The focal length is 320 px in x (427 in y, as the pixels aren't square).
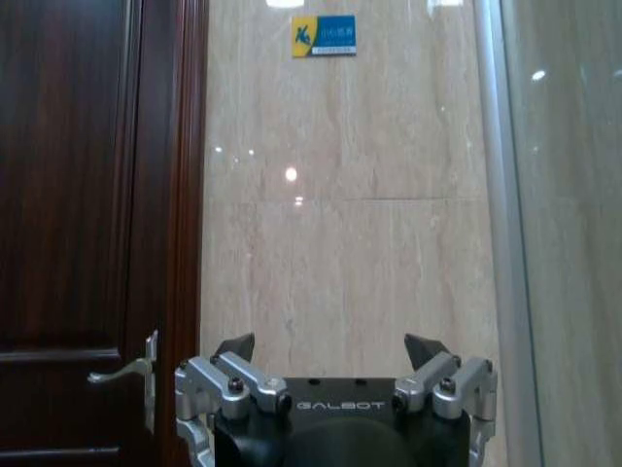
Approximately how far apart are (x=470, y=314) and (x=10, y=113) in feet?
3.107

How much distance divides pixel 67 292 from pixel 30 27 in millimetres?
443

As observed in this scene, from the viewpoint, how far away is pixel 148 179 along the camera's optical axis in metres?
0.639

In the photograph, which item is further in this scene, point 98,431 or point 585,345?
point 98,431

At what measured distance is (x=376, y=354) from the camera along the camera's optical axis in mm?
498

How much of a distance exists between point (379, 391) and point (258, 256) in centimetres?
40.8

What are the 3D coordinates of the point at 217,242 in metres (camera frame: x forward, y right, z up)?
(0.526, -0.162, -0.006)

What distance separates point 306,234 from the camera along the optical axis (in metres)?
0.524

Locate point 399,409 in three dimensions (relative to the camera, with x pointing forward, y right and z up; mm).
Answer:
(123, 33, -50)

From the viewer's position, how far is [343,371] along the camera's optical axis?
495mm

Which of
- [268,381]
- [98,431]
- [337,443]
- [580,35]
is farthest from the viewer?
[98,431]

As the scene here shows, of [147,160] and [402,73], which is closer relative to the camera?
[402,73]

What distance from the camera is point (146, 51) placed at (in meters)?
0.669

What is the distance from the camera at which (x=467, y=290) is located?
19.97 inches

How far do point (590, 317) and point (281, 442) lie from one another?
60.2 centimetres

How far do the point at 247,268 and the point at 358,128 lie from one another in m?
0.258

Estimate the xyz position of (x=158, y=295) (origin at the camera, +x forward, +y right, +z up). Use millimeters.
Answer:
(609, -301, -83)

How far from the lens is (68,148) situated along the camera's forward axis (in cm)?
64.9

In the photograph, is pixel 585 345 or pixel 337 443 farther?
pixel 585 345

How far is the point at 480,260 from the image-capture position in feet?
1.683

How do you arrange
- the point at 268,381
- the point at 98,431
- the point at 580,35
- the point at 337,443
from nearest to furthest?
the point at 337,443
the point at 268,381
the point at 580,35
the point at 98,431

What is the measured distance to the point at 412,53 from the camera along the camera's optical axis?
560 mm

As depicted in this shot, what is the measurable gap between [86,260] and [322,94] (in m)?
0.519
